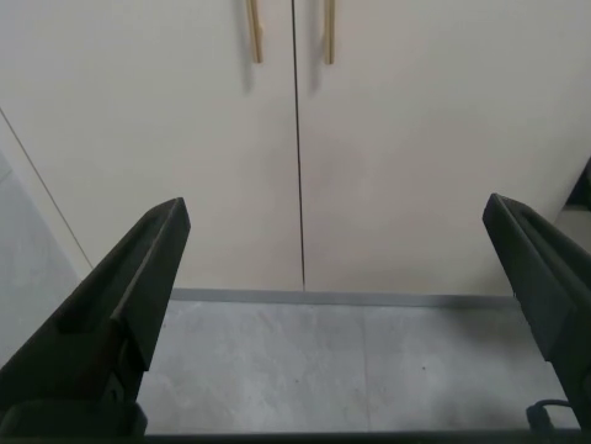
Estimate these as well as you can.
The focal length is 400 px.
Judge whether the closed cabinet doors at 409,148 lies more than 260mm away from the camera. True or false? Answer: true
Judge whether the grey floor at 323,358 lies more than 1100mm away from the camera. True or false? Answer: false
Judge whether pixel 26,162 lies more than 400mm away from the camera. True or false? Answer: true
Judge whether pixel 238,53 lies more than 1100mm away from the camera. True or false? Answer: false
Judge whether pixel 340,144 lies more than 200mm away from the camera. True or false? Answer: true
